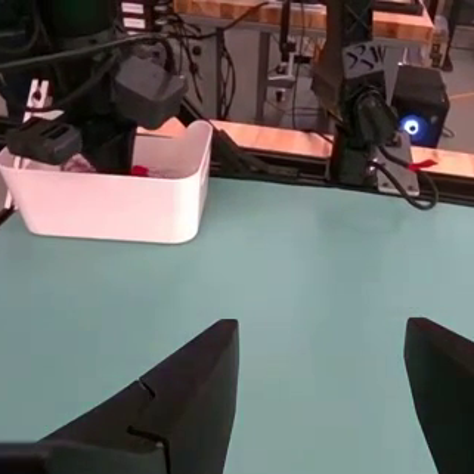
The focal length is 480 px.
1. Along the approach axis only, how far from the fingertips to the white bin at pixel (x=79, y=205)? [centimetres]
35.8 cm
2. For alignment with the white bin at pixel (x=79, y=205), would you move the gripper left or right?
Left
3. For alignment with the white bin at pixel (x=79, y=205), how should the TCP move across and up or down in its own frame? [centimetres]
21.5 cm to the left / 5.7 cm down
